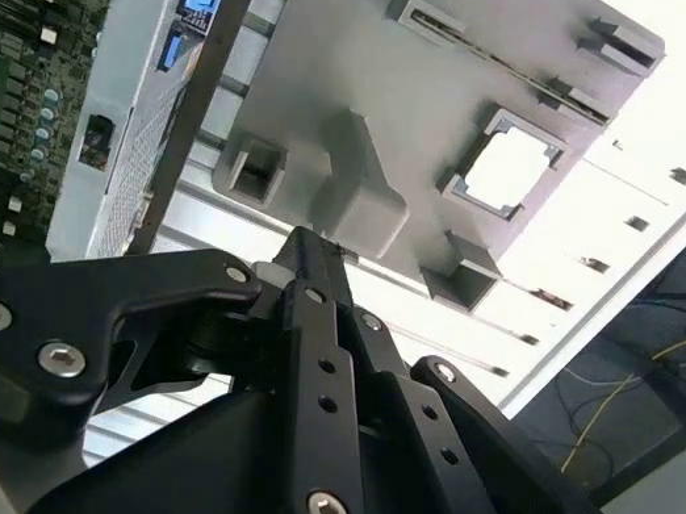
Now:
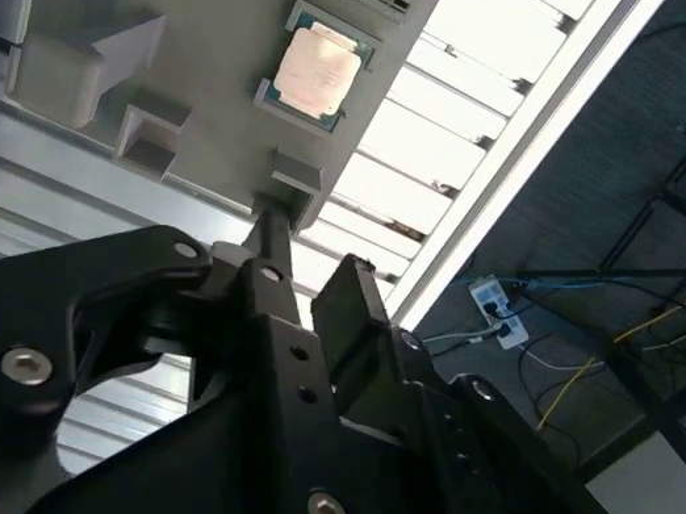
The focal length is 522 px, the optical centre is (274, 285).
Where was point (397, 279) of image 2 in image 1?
[536, 341]
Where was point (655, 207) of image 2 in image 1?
out of view
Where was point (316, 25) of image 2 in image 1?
[512, 130]
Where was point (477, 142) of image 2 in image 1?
[629, 222]
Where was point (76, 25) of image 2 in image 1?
[283, 124]
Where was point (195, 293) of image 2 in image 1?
on the gripper
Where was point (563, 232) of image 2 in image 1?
hidden
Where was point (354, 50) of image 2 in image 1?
[544, 152]
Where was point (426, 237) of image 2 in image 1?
[570, 305]
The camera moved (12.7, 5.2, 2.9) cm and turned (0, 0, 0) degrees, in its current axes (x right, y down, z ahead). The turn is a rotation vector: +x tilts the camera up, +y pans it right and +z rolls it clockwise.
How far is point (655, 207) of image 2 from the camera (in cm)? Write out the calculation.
Match in image 1: out of view, so can't triangulate
Estimated depth ≈ 119.7 cm
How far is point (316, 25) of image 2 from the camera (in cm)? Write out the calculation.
Match in image 1: (512, 130)
Lens distortion: small
Without the rotation = (512, 130) rotated by (0, 0, 0) degrees = (512, 130)
Shift in x = 512 − 316 = 196 px
Pixels from centre = 512 − 274 = 238 px
Depth = (focal length × move right − pixels from centre × move ahead) ÷ shift = (522 × 12.7 − 238 × 2.9) ÷ 196 = (6629.4 − 690.2) ÷ 196 = 5939.2 ÷ 196 = 30.3 cm
